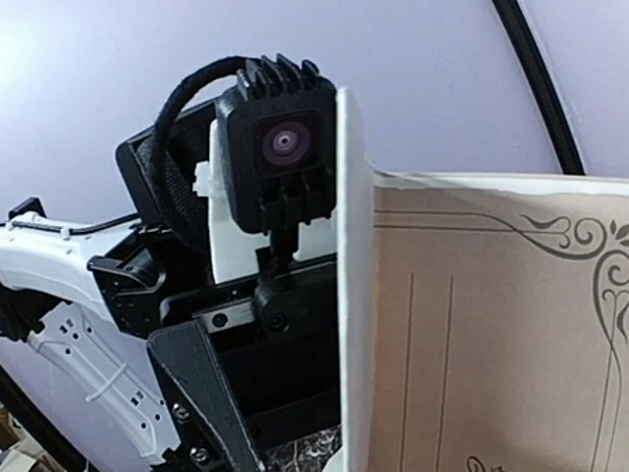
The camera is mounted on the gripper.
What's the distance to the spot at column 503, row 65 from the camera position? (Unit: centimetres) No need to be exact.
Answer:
75 centimetres from the camera.
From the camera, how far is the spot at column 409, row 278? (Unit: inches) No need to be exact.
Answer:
I'd say 5 inches.
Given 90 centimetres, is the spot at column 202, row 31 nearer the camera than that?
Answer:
yes
